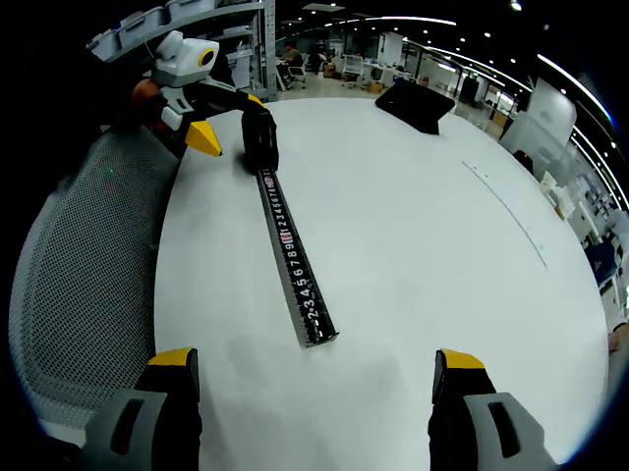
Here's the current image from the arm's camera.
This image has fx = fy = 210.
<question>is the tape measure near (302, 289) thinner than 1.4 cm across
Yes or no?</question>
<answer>No</answer>
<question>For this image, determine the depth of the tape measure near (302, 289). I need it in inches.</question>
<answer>6.5 in</answer>
